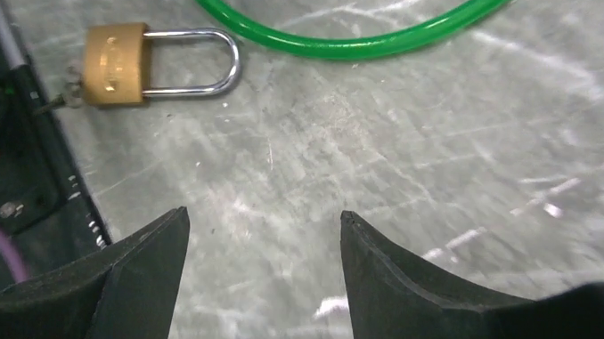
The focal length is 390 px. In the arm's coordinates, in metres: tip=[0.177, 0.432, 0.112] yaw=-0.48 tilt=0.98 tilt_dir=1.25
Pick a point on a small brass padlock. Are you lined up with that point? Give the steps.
Small brass padlock: pixel (118, 43)
Going straight down, the gripper lands at: (307, 213)
Offset right in the image ≈ -0.127 m
Offset up in the image ≈ 0.116 m
Image right, in the arm's axes = (cos(yaw), sin(yaw)) = (cos(-0.48), sin(-0.48)) = (0.887, -0.462)
Image up, in the arm's axes = (-sin(yaw), cos(yaw)) = (0.462, 0.887)
Move = offset right * image right + offset up * image up = -0.127 * (0.887, -0.462) + 0.116 * (0.462, 0.887) = (-0.059, 0.162) m
New position = tip + move = (0.177, 0.432) + (-0.059, 0.162) = (0.118, 0.594) m
Distance to move = sqrt((-0.059)^2 + 0.162^2) = 0.172 m
Lined up (within 0.02 m)? 0.172 >= 0.02, so no
